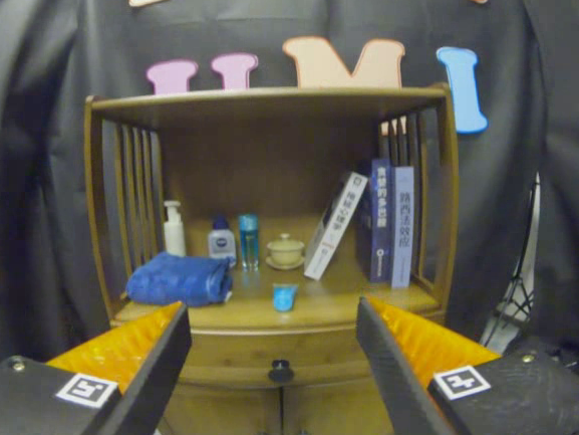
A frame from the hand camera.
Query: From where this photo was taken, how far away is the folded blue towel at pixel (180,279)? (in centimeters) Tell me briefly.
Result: In camera coordinates, the folded blue towel at pixel (180,279) has a depth of 52.1 centimeters.
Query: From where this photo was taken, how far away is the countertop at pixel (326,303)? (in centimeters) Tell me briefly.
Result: In camera coordinates, the countertop at pixel (326,303) has a depth of 54.6 centimeters.
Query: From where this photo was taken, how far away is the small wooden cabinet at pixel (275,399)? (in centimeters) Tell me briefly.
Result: In camera coordinates, the small wooden cabinet at pixel (275,399) has a depth of 49.5 centimeters.
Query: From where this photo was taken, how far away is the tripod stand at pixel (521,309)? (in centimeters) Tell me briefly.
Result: In camera coordinates, the tripod stand at pixel (521,309) has a depth of 117.5 centimeters.
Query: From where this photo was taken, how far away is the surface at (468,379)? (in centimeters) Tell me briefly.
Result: In camera coordinates, the surface at (468,379) has a depth of 7.4 centimeters.
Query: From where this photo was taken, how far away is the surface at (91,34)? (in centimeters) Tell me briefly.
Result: In camera coordinates, the surface at (91,34) has a depth of 69.6 centimeters.
